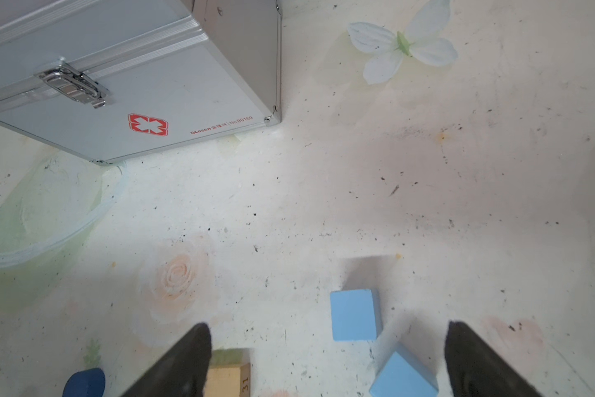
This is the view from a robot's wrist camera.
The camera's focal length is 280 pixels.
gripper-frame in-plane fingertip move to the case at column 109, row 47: 14.9 cm left, 7.8 cm up
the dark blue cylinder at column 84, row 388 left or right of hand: Left
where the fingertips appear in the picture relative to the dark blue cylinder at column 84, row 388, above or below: Above
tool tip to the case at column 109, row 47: 22.7 cm
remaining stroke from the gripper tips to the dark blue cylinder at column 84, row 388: 8.2 cm
